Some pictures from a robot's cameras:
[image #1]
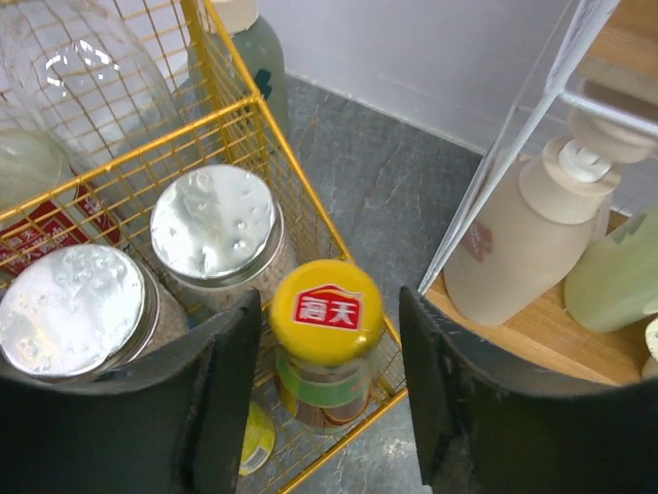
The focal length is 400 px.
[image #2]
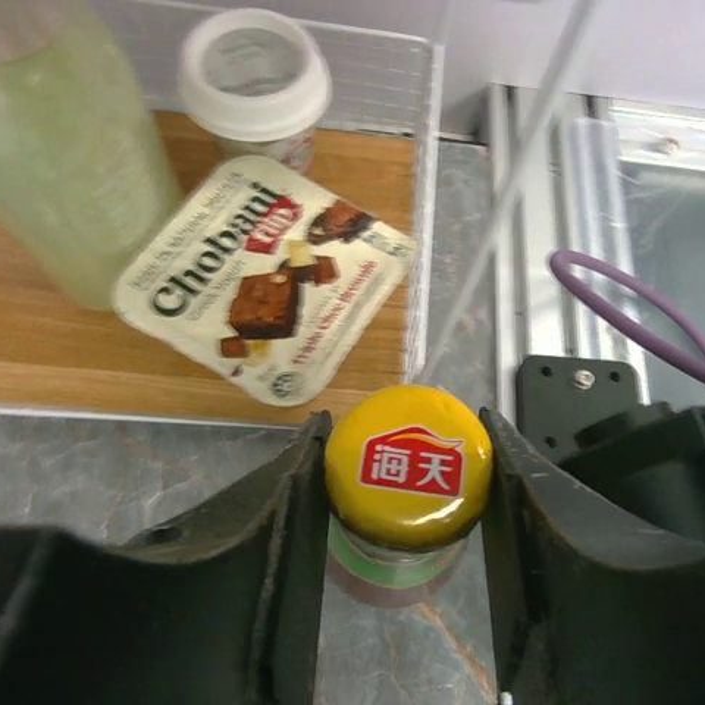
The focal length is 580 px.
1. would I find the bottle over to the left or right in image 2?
Left.
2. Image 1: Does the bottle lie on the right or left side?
Right.
